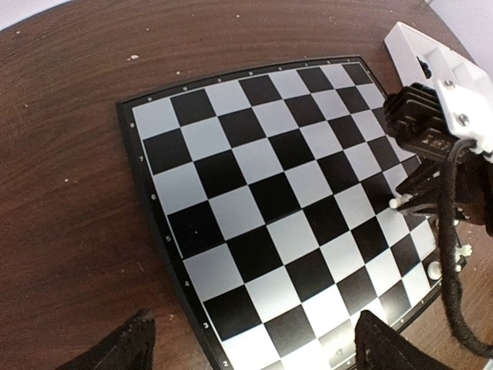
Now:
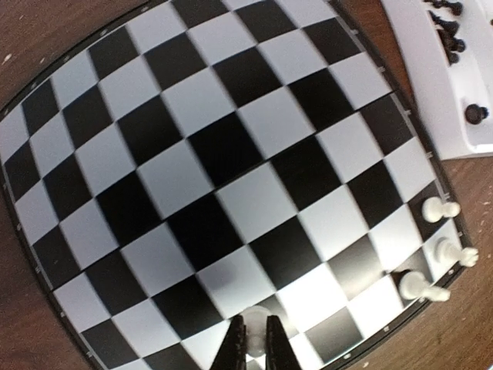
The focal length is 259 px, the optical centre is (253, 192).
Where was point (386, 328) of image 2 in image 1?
[422, 301]
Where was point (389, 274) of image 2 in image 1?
[421, 262]
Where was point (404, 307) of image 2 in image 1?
[431, 286]
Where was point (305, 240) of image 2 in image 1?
[379, 232]
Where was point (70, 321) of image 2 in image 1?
[194, 289]
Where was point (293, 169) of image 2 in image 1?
[371, 189]
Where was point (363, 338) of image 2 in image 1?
[411, 306]
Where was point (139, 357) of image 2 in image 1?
[261, 323]
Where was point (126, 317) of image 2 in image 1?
[258, 284]
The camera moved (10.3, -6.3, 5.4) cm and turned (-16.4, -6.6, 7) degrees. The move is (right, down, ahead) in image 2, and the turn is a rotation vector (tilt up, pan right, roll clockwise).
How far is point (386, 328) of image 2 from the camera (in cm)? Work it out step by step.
Match in image 1: (422, 301)
Lens distortion: too large to triangulate
Depth by eye ≈ 13.8 cm
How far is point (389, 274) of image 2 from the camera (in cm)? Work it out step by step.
Match in image 1: (421, 262)
Lens distortion: too large to triangulate
Depth by eye ≈ 13.9 cm
